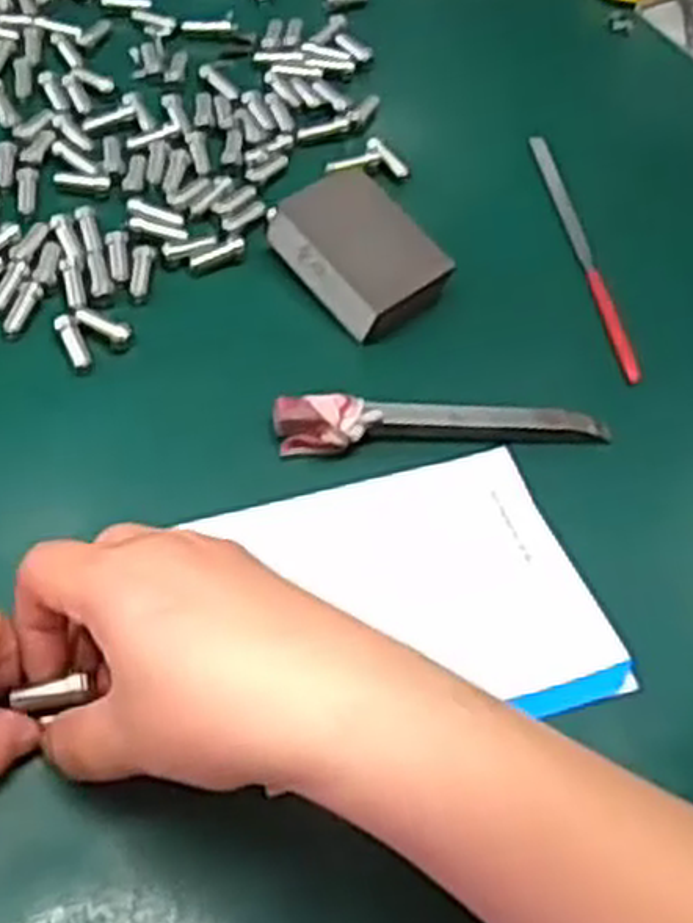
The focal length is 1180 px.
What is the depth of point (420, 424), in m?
0.469
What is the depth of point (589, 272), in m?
0.559
